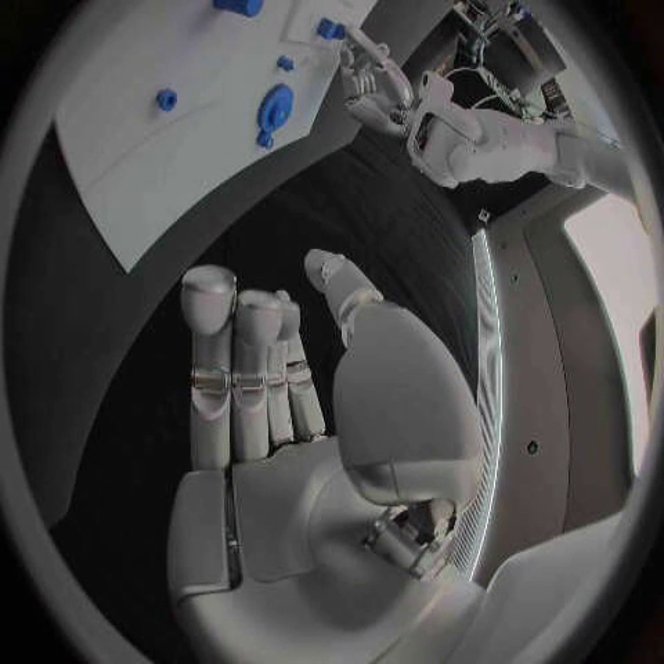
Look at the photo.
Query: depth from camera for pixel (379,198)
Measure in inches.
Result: 40.8
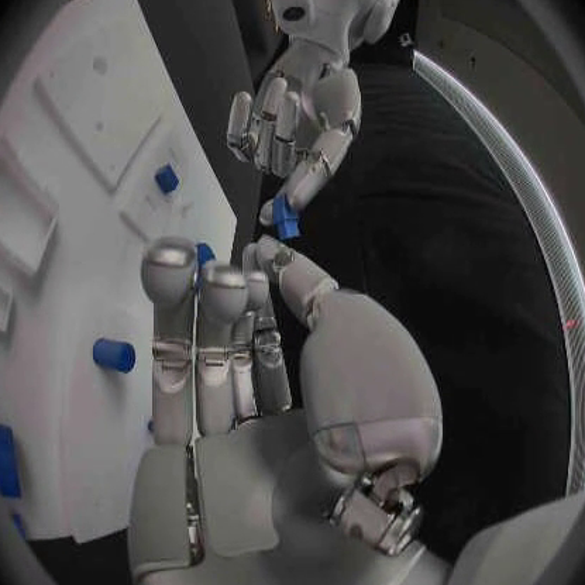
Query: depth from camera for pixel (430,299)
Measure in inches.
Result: 25.0
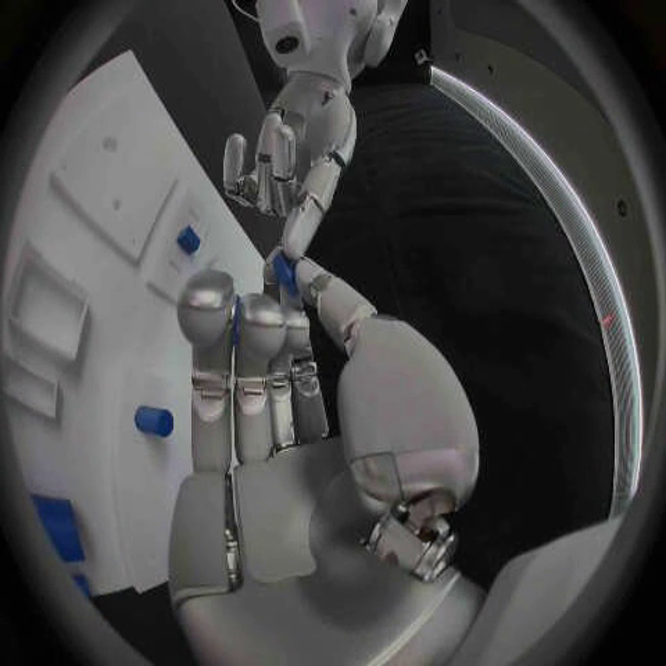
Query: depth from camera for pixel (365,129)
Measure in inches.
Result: 42.0
